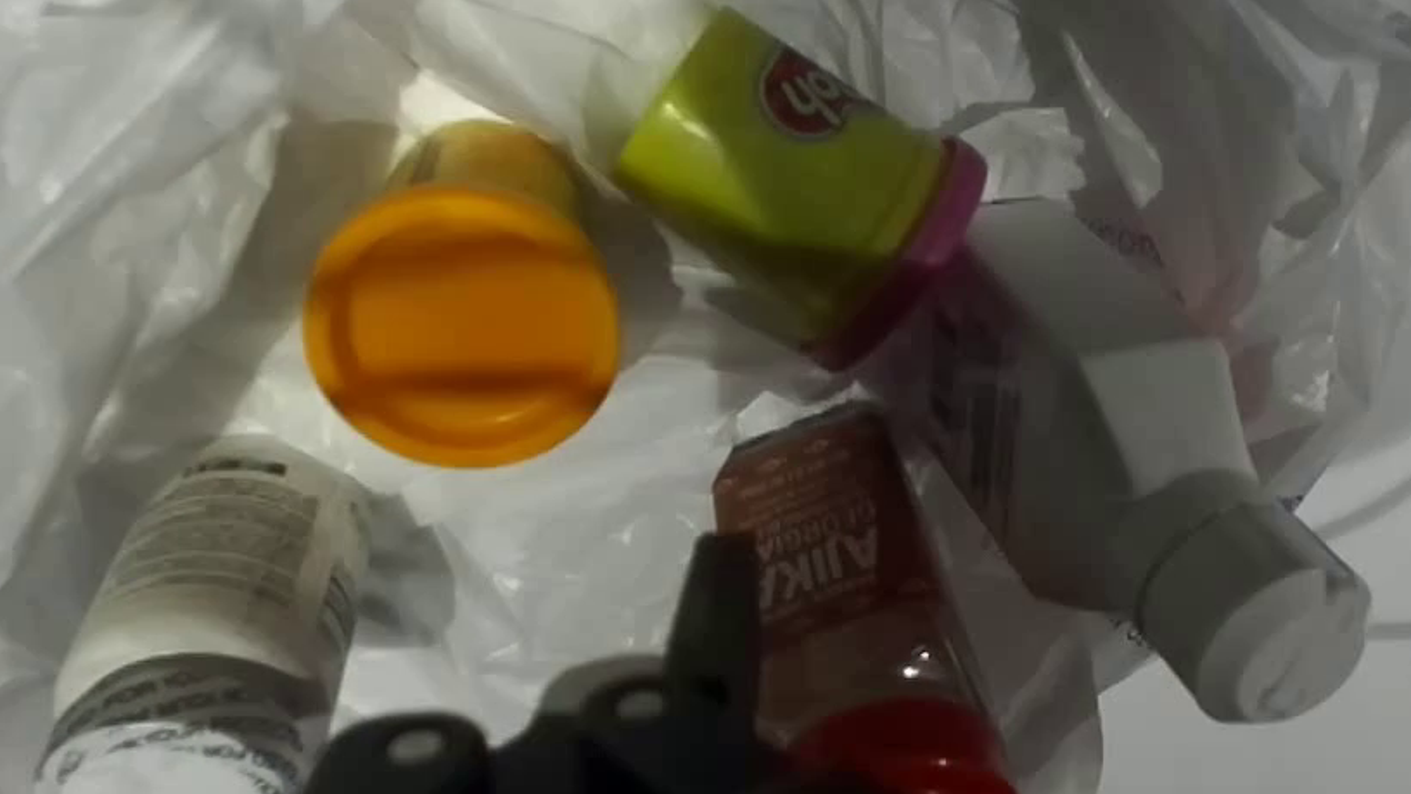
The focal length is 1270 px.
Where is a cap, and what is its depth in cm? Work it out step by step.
Position in the image: (1251, 616)
Edge pixels: (1191, 530), (1323, 699)
Span in the image = √((1323 - 1191)² + (699 - 530)²) = 214 px
Real span ≈ 3.1 cm
Distance = focal length × real span / span in the image = 1270 × 3.1 / 214 = 18.4 cm
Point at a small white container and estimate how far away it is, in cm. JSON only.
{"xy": [199, 680], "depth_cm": 21.3}
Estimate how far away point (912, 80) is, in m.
0.26
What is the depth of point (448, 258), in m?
0.20
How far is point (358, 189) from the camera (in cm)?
24.1
